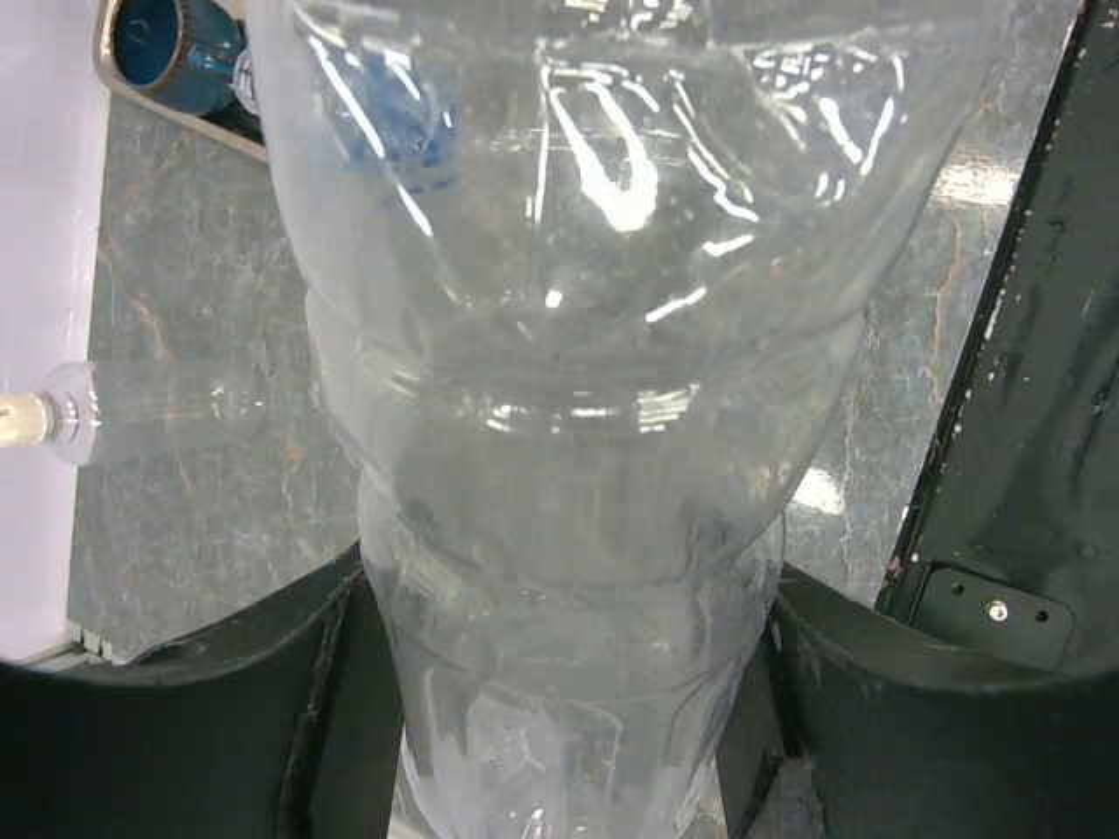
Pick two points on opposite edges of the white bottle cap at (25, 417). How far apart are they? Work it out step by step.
True size ≈ 3.0 cm
Edges: (25, 394), (25, 443)
Size in the image = 443 - 394 = 49 px
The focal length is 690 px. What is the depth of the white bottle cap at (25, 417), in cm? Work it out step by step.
Distance from the camera = focal length × true size / size in the image = 690 × 3.0 / 49 = 42.2 cm
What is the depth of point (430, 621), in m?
0.094
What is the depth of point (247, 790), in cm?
6.7
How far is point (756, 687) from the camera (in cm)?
9.3
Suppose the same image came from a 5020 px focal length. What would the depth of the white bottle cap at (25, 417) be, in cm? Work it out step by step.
Distance from the camera = focal length × true size / size in the image = 5020 × 3.0 / 49 = 307.3 cm
